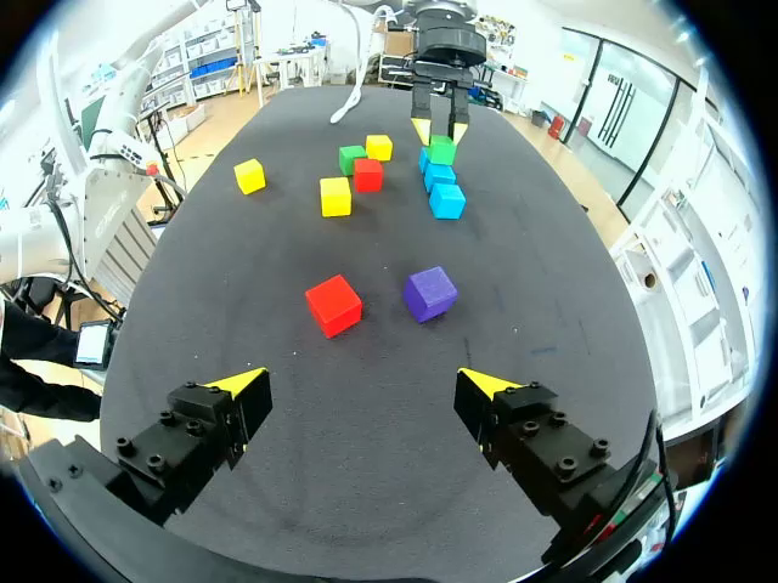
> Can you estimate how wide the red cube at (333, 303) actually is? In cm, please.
That'd be about 3.3 centimetres.
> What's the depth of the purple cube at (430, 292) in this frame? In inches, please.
About 7.4 inches from the camera.
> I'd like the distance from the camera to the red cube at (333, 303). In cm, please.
Close to 17.7 centimetres.
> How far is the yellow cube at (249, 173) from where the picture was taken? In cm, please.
The yellow cube at (249, 173) sits about 26.5 centimetres away.
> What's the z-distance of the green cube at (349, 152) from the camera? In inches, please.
About 11.7 inches.
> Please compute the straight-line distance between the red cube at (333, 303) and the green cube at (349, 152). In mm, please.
It comes to 216 millimetres.
